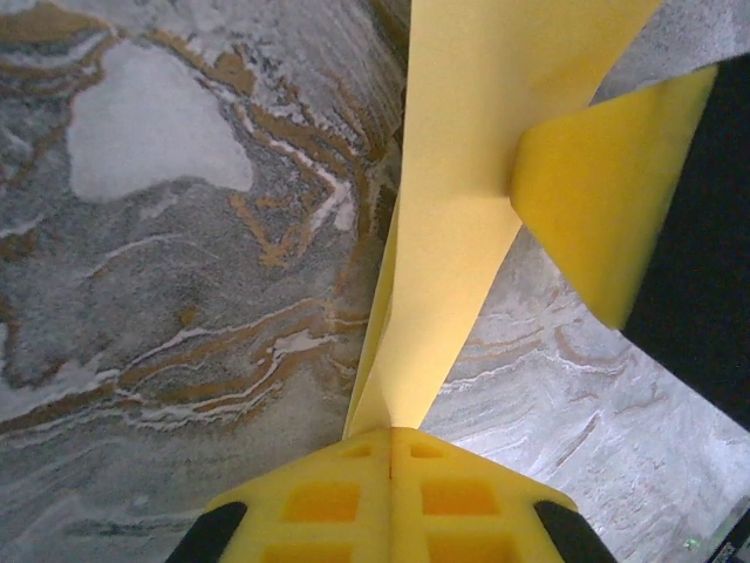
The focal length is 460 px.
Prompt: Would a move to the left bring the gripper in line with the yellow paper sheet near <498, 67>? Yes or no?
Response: no

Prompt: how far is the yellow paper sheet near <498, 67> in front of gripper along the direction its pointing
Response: about 2.6 cm

